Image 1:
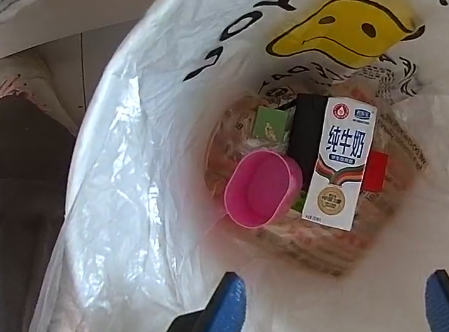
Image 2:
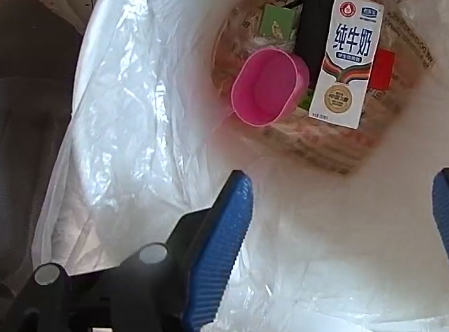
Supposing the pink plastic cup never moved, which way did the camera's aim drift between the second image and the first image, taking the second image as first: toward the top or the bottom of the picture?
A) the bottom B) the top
B
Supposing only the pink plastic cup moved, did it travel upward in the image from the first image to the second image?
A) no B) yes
B
